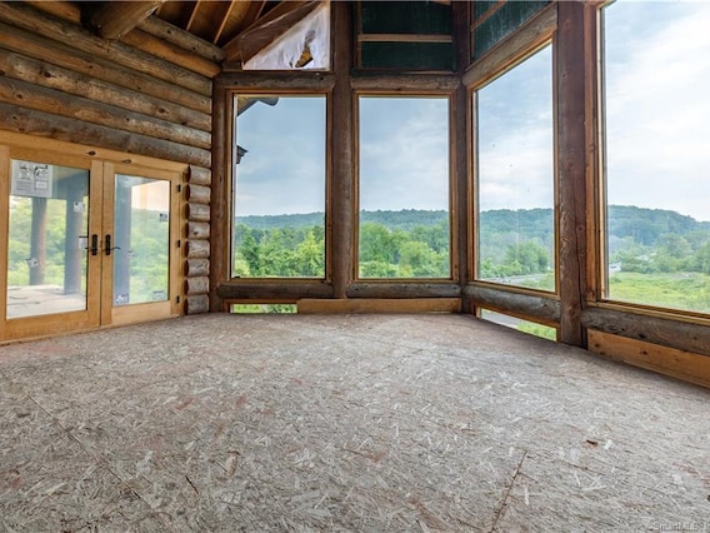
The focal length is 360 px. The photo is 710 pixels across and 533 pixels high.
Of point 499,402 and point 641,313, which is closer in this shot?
point 499,402

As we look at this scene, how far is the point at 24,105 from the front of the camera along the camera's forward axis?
11.9ft

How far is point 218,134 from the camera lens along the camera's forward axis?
5.40 metres

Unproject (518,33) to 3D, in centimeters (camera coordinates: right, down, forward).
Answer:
(196, -280, 431)

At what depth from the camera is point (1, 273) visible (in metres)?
3.53

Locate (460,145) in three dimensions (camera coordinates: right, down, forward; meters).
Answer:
(1.59, -1.82, 5.39)

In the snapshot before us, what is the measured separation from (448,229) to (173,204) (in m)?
4.04

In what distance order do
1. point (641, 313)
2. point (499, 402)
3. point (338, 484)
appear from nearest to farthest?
point (338, 484) → point (499, 402) → point (641, 313)

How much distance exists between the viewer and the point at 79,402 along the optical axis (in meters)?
2.16

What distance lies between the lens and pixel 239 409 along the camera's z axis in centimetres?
208

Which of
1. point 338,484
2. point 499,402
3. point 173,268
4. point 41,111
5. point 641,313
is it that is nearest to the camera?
point 338,484

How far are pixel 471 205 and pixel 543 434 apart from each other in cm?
394

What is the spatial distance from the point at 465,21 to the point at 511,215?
9.91 feet

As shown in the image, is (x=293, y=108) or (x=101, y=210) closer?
(x=101, y=210)

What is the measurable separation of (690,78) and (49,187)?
6.01 metres

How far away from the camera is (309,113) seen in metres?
5.54

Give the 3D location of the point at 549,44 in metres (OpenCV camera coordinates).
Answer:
(2.17, -2.48, 4.01)

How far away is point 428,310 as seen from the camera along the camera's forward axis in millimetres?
5434

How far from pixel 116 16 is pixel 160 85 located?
38.3 inches

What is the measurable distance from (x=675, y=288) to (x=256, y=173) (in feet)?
16.8

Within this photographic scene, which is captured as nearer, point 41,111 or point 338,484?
point 338,484

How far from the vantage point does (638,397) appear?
2.35 m

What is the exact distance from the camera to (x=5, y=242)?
3.55 meters
